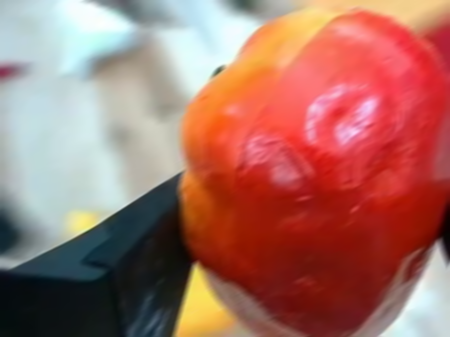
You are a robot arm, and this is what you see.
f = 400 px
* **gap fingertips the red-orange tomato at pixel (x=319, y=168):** 45 mm
